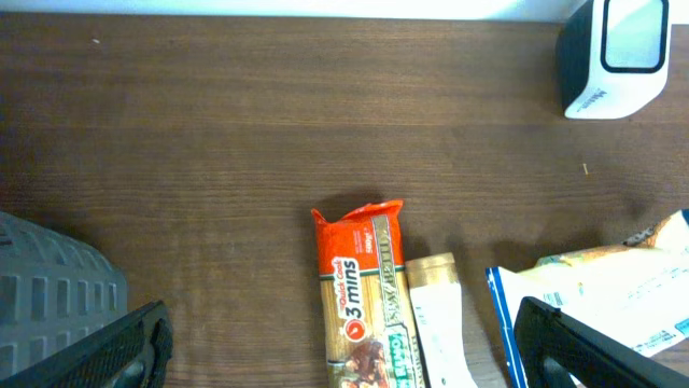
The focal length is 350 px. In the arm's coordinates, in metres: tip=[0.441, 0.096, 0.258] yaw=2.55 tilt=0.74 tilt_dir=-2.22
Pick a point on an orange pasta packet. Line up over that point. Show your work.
Orange pasta packet: pixel (371, 343)
Going straight down, the gripper lands at: (328, 301)
Offset right in the picture ≈ 0.040 m
Offset up in the picture ≈ -0.036 m
Picture right, in the arm's axes = (cos(yaw), sin(yaw)) = (cos(2.55), sin(2.55)) = (-0.830, 0.558)
Picture up, in the arm's axes = (-sin(yaw), cos(yaw)) = (-0.558, -0.830)
Move = offset right · picture right + offset up · picture up = 0.040 · (-0.830, 0.558) + (-0.036) · (-0.558, -0.830) = (-0.013, 0.052) m
Goal = tip + move = (0.441, 0.096) + (-0.013, 0.052) = (0.428, 0.148) m
Distance to move = √((-0.013)² + 0.052²) = 0.054 m
Lined up already (within 0.02 m)? 0.054 ≥ 0.02, so no
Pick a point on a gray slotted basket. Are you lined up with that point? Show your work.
Gray slotted basket: pixel (62, 286)
Going straight down, the gripper lands at: (328, 301)
Offset right in the picture ≈ -0.183 m
Offset up in the picture ≈ 0.008 m
Picture right, in the arm's axes = (cos(yaw), sin(yaw)) = (cos(2.55), sin(2.55)) = (-0.830, 0.558)
Picture up, in the arm's axes = (-sin(yaw), cos(yaw)) = (-0.558, -0.830)
Move = offset right · picture right + offset up · picture up = -0.183 · (-0.830, 0.558) + 0.008 · (-0.558, -0.830) = (0.147, -0.109) m
Goal = tip + move = (0.441, 0.096) + (0.147, -0.109) = (0.588, -0.013) m
Distance to move = √(0.147² + (-0.109)²) = 0.183 m
Lined up (within 0.02 m)? 0.183 ≥ 0.02, so no
